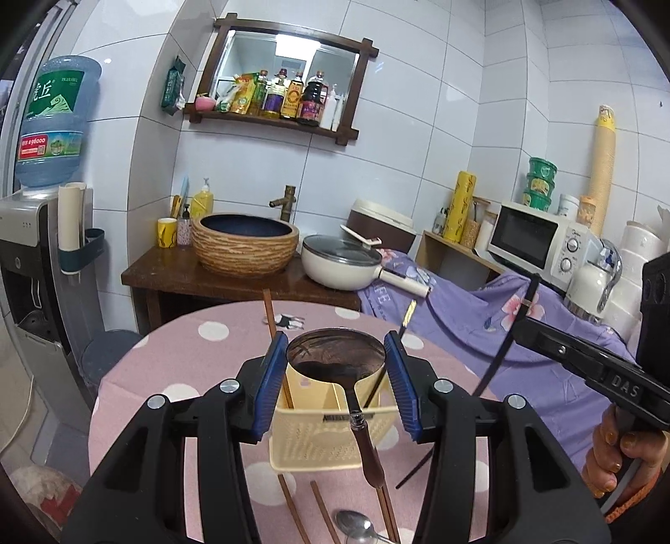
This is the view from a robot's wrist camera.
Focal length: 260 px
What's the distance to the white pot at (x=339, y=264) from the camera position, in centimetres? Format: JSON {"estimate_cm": 79.4}
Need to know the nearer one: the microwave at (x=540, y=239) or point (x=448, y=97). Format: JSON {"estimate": "microwave at (x=540, y=239)"}
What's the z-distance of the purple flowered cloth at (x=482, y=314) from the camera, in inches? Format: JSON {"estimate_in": 31.9}
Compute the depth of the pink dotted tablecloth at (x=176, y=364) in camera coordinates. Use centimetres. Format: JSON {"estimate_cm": 38.5}
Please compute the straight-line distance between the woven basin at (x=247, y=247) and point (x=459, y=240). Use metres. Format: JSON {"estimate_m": 1.003}
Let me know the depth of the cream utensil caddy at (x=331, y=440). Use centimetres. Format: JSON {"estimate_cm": 23.9}
